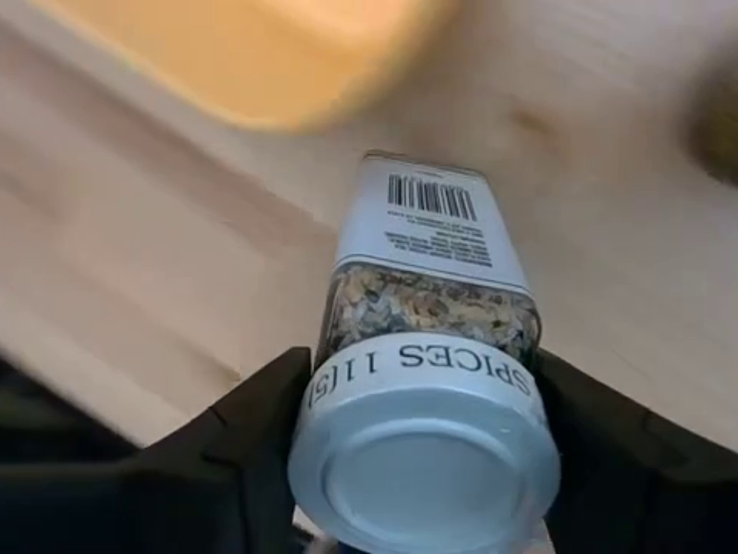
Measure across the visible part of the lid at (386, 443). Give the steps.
True size ≈ 3.9 cm
Opposite edges: (294, 443), (552, 443)
Size in the image = 552 - 294 = 258 px
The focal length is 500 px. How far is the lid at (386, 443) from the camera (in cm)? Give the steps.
Distance = focal length × true size / size in the image = 500 × 3.9 / 258 = 7.6 cm
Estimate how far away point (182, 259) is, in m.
0.227
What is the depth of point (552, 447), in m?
0.075
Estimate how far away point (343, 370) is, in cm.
7.9
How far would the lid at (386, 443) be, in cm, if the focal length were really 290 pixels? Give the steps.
Distance = focal length × true size / size in the image = 290 × 3.9 / 258 = 4.4 cm
